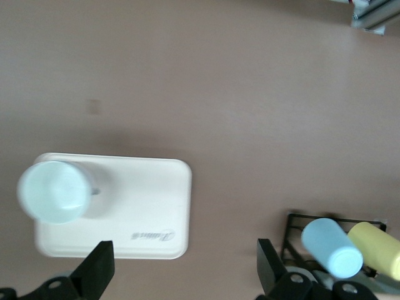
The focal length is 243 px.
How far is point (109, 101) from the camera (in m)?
0.478
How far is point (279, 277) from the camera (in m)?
0.112
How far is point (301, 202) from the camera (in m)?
0.533
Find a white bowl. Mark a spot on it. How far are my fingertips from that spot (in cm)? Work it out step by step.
Where the fingertips would meet: pixel (186, 244), depth ≈ 16.4 cm
White bowl: pixel (53, 191), depth ≈ 47.8 cm
Ahead = object depth − fingertip depth = 47.8 − 16.4 = 31.4 cm
Right of the fingertips ≈ -28.5 cm
Down from the fingertips ≈ 1.5 cm
Total distance = √(ahead² + right² + down²) = √(31.4² + (-28.5)² + 1.5²) = 42.4 cm
